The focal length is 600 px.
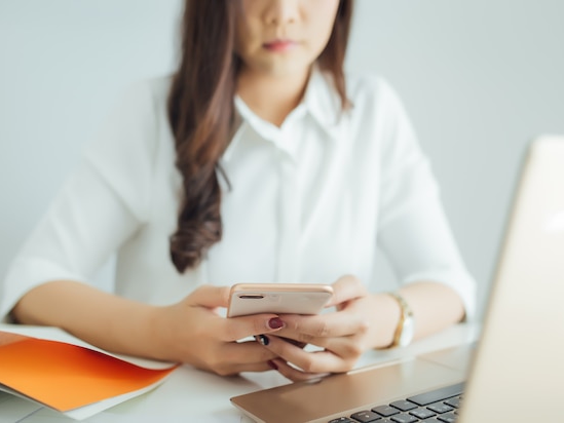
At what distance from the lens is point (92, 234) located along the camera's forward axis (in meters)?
1.03

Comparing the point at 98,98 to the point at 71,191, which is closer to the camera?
the point at 71,191

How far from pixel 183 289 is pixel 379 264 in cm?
85

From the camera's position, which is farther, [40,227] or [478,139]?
[478,139]

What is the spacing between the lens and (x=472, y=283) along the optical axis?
3.42 ft

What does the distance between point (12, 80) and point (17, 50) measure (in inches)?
3.1

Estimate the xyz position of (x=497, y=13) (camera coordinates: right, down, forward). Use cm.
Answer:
(58, -54, 164)

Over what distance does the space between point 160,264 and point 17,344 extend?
17.3 inches

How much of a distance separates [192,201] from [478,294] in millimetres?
1025

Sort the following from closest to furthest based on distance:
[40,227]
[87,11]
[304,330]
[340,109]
[304,330]
[40,227]
[340,109]
[87,11]

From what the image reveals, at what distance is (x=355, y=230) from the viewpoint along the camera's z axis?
3.78 feet

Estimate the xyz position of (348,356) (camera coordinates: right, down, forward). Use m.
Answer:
(0.07, 0.16, 0.68)

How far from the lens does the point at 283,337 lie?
67cm

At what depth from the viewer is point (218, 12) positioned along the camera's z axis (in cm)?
101

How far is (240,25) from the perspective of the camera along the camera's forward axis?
1.01 meters

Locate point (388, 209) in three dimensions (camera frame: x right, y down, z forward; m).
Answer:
(0.21, 0.00, 1.18)

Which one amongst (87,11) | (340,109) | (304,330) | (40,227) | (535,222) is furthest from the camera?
(87,11)

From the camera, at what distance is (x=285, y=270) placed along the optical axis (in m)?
1.07

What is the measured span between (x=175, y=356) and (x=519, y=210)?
19.6 inches

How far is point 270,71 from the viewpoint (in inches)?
40.9

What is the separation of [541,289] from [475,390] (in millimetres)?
67

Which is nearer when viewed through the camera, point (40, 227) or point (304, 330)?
point (304, 330)

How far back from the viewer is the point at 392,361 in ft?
2.43
